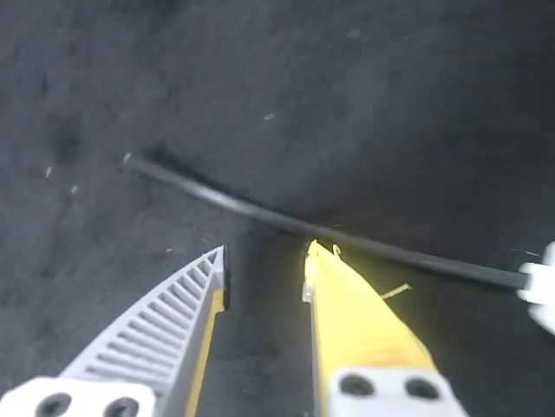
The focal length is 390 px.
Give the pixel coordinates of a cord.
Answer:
(260, 211)

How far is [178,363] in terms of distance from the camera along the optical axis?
3.23 inches

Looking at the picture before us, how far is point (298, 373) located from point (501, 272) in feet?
0.25

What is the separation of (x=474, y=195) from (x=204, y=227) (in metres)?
0.09

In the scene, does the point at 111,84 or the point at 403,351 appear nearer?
the point at 403,351

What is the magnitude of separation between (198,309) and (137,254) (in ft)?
0.17

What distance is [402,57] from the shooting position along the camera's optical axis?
0.12 metres

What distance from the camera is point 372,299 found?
94 mm

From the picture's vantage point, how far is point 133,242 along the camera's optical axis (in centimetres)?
13.9

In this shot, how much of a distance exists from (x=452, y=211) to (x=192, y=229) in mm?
86

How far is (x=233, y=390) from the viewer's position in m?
0.14

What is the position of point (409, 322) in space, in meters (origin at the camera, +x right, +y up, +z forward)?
(0.048, -0.040, 0.133)

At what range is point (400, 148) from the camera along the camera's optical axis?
0.12 m

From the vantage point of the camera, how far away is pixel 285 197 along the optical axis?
0.13m

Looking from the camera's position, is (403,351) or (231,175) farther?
(231,175)

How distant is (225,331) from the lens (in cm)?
14.1

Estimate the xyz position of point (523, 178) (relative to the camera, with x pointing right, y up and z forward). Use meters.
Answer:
(0.079, 0.007, 0.123)
